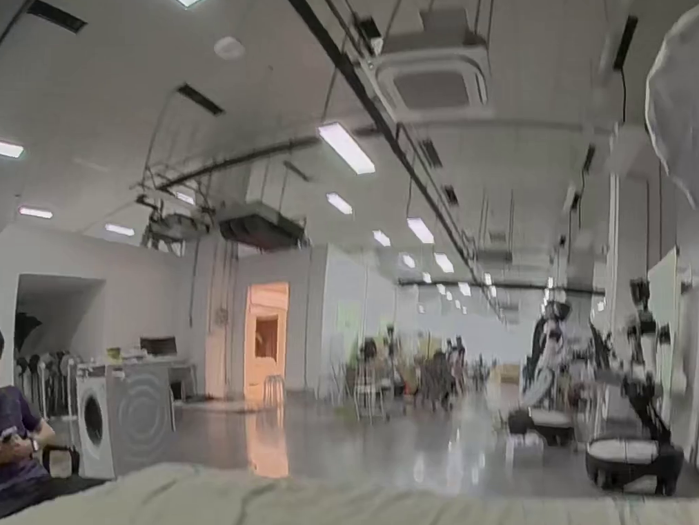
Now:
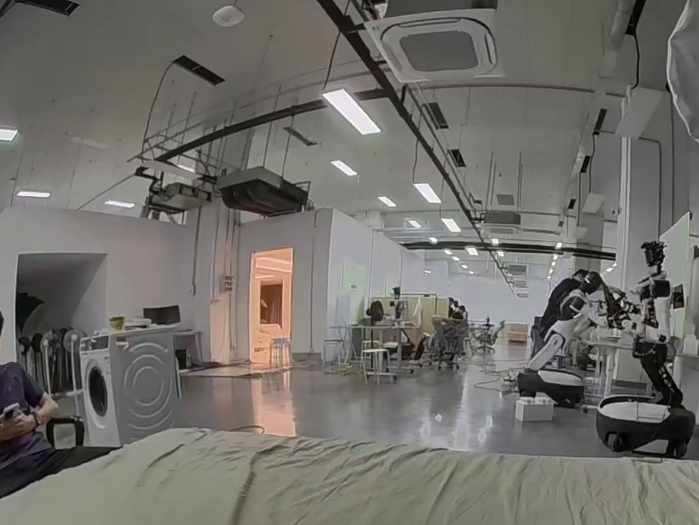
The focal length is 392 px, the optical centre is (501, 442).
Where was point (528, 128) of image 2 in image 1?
[519, 168]
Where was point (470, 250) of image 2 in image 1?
[464, 288]
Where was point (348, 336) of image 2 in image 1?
[342, 373]
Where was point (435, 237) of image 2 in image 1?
[429, 276]
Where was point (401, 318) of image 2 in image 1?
[394, 356]
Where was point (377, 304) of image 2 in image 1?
[371, 341]
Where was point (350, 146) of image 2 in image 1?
[346, 182]
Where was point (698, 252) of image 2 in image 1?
[685, 287]
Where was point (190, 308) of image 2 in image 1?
[187, 340]
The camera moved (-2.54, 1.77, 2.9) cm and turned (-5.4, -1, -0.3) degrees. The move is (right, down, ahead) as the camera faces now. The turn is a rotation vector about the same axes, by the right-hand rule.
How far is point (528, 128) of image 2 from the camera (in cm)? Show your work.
Same point in image 1: (519, 168)
Lens distortion: too large to triangulate
Depth by eye: about 549.0 cm
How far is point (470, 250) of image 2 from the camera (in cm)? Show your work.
Same point in image 1: (464, 288)
Lens distortion: too large to triangulate
Depth by eye: about 698.0 cm
